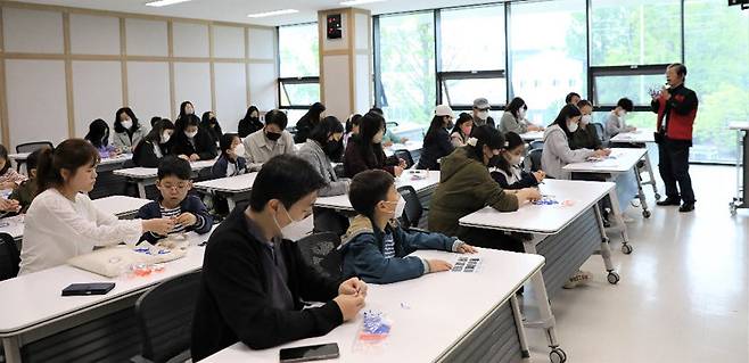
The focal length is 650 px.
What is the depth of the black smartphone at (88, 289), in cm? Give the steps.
Edges: (62, 290), (113, 288)
True size across the view ≈ 20.8 cm
Size in the image = √((113 − 62)² + (290 − 288)²) = 51 px
Distance from the camera = focal length × true size / size in the image = 650 × 20.8 / 51 = 265.1 cm
